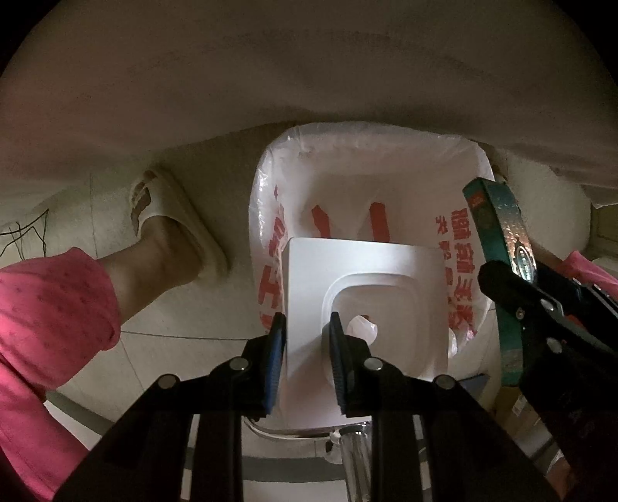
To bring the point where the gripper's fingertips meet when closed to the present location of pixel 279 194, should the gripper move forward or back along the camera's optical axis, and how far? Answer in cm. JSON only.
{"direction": "forward", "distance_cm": 7.9}

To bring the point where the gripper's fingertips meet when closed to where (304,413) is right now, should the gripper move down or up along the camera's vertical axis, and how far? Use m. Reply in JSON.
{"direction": "down", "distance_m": 0.037}

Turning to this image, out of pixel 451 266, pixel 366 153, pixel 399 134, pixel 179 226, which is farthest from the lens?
pixel 179 226

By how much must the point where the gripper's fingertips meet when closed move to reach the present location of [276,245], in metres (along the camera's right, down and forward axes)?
(-0.024, -0.047, 0.064)

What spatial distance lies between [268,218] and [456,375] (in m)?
0.646

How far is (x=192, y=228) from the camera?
363mm

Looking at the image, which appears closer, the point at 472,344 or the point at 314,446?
the point at 472,344

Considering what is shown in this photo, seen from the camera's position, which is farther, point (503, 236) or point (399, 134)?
point (399, 134)

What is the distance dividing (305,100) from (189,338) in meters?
0.499

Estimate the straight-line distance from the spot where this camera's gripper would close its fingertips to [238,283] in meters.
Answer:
0.320

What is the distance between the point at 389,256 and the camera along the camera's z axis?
11.9 cm

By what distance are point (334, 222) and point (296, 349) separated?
0.278m

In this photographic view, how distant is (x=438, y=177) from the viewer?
0.233 m

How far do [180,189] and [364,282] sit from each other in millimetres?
390

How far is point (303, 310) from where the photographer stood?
107 millimetres

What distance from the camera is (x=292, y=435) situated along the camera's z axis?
37.5 cm

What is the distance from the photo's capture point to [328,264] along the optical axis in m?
0.114

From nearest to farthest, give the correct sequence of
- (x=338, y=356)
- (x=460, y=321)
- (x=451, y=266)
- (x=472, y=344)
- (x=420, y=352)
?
(x=338, y=356)
(x=420, y=352)
(x=460, y=321)
(x=451, y=266)
(x=472, y=344)

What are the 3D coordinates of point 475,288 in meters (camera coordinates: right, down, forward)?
(0.188, 0.032, 0.213)

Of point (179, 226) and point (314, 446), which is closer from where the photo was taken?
point (179, 226)

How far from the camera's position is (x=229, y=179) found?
0.378 metres

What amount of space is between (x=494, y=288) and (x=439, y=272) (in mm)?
41

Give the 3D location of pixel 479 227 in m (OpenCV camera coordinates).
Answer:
(0.094, -0.017, 0.103)

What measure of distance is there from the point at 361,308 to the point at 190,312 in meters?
0.418

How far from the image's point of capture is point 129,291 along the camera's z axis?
22.6cm

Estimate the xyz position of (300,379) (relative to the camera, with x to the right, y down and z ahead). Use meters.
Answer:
(-0.003, 0.055, 0.099)

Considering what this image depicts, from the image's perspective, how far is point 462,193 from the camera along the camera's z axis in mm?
212
